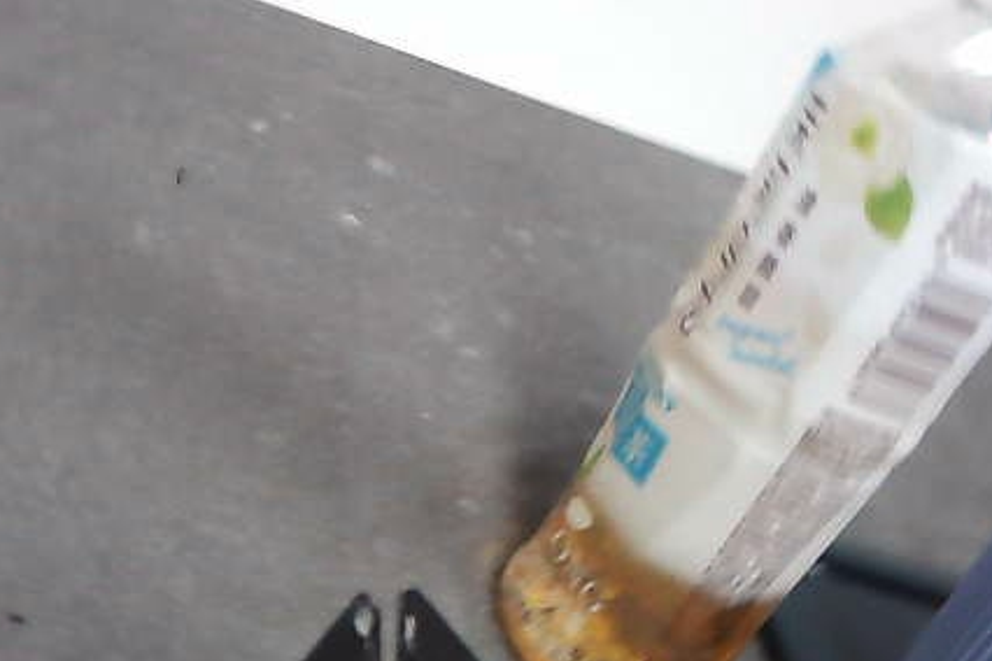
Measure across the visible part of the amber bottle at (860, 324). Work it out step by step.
Actual size: about 6.2 cm
Edge pixels: (724, 226), (954, 393)
Apparent size = sqrt((954 - 724)^2 + (393 - 226)^2) = 284 px
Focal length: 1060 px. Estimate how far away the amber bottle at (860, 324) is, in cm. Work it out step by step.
Depth = focal length * actual size / apparent size = 1060 * 6.2 / 284 = 23.1 cm
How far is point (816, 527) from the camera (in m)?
0.26
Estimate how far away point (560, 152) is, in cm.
66.9
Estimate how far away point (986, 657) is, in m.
0.29
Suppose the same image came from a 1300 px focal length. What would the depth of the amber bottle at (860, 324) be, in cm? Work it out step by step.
Depth = focal length * actual size / apparent size = 1300 * 6.2 / 284 = 28.4 cm
